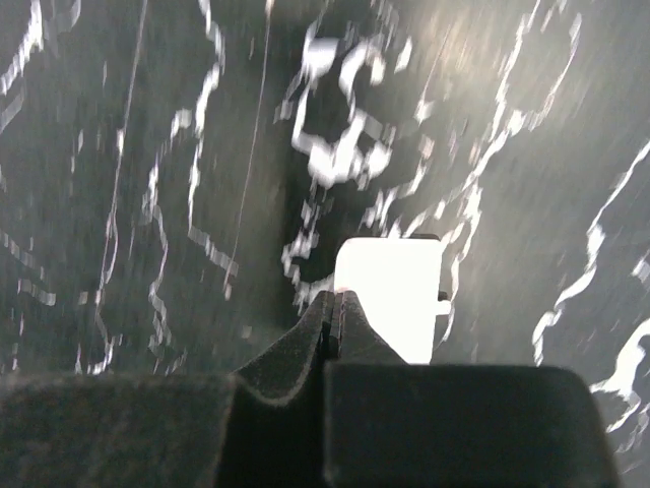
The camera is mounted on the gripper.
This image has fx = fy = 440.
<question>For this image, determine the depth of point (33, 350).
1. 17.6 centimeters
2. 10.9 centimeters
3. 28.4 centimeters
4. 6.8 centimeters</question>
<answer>1</answer>
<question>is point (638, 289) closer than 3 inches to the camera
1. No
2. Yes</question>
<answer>1</answer>
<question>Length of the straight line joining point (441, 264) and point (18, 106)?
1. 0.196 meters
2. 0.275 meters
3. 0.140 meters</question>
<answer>3</answer>
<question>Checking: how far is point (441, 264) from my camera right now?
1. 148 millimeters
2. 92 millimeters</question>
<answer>1</answer>
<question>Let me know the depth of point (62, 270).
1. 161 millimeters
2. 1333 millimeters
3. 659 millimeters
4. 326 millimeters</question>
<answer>1</answer>
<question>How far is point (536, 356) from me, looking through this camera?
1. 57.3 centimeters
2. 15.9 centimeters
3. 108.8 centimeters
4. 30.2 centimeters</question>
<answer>2</answer>
